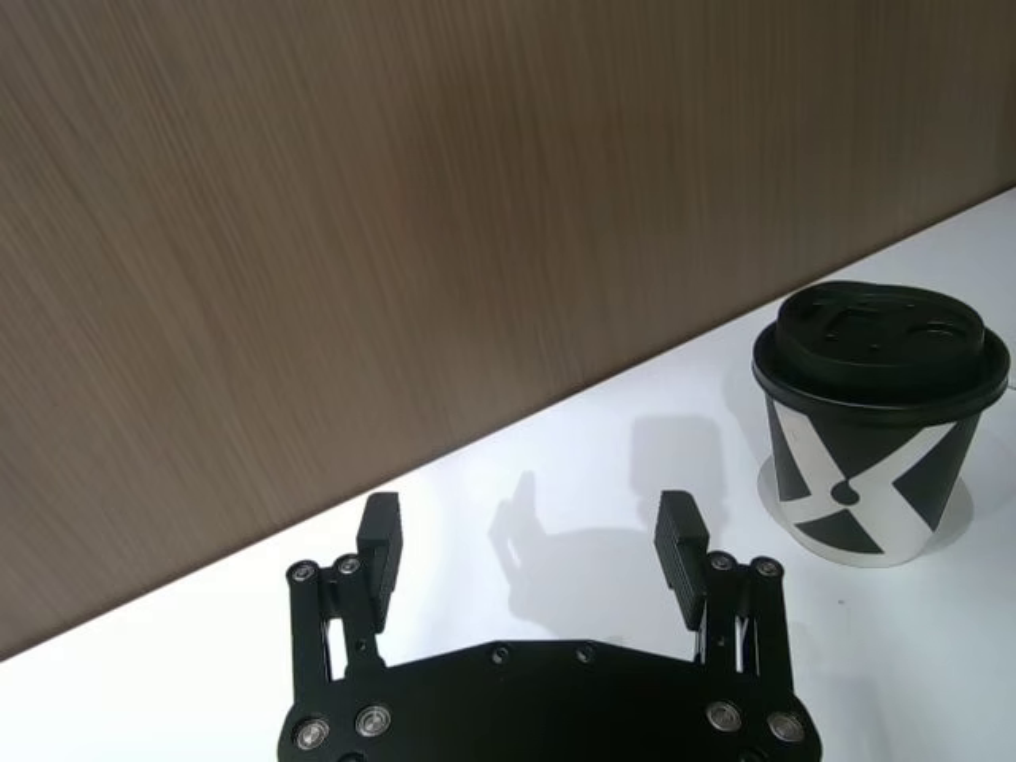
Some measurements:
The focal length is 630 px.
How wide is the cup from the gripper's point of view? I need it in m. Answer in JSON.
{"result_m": 0.09}
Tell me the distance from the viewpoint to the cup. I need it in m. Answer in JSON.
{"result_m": 0.21}
